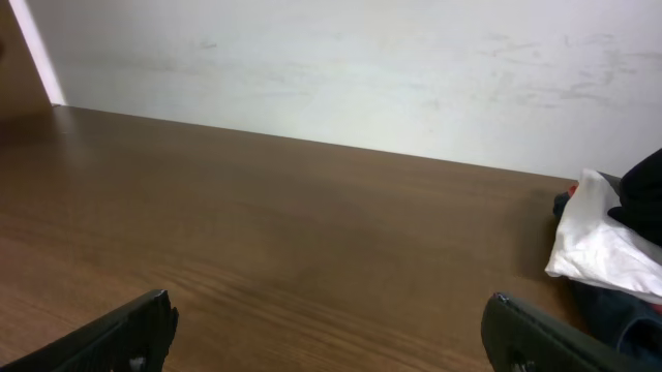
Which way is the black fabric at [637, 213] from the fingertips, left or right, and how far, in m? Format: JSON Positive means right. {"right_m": 0.262}
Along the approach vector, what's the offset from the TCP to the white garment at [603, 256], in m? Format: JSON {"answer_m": 0.164}
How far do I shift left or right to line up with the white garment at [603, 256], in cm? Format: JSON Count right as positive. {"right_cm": 23.5}
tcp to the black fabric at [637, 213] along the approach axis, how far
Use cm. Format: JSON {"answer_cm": 17.7}
